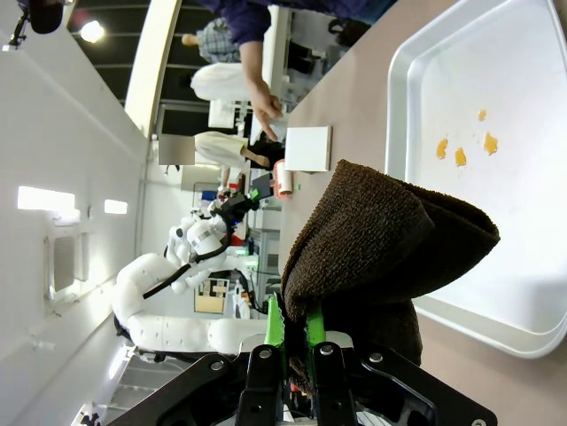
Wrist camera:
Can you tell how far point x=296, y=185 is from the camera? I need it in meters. Approximately 1.02 meters
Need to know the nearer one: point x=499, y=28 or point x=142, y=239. Point x=499, y=28
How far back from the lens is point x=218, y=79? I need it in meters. Approximately 3.27 meters
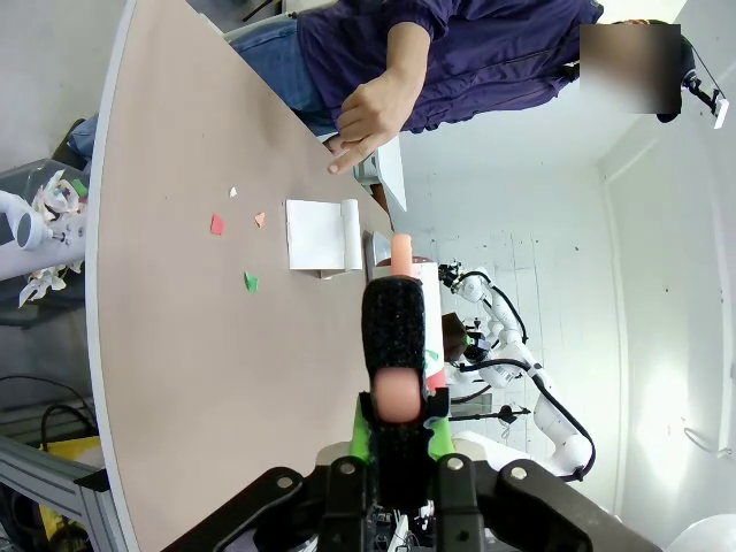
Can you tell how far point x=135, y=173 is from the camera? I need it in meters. Approximately 0.29 meters
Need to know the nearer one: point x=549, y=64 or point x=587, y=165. Point x=549, y=64
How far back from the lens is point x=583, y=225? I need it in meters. Approximately 3.59 meters
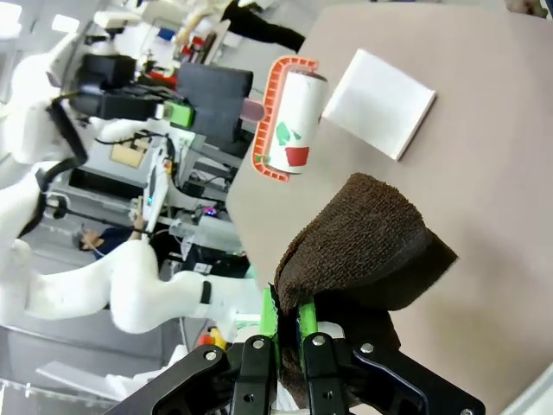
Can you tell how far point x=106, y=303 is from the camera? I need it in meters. Approximately 0.60 meters
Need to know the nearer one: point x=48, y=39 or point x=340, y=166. Point x=340, y=166
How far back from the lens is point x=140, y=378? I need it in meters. Approximately 0.90 meters
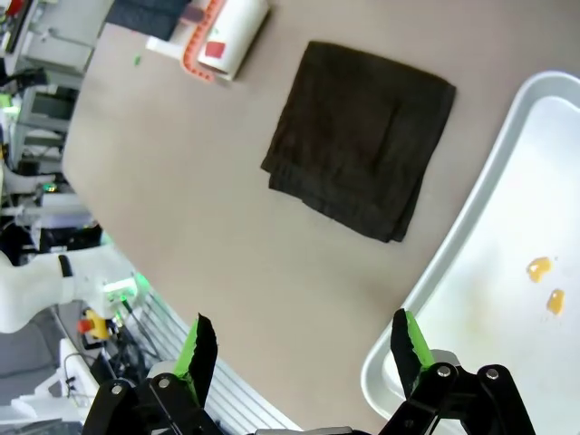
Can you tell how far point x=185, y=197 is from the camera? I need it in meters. Approximately 0.43 meters
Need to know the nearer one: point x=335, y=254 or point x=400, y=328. Point x=400, y=328
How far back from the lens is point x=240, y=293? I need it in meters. Approximately 0.39 meters
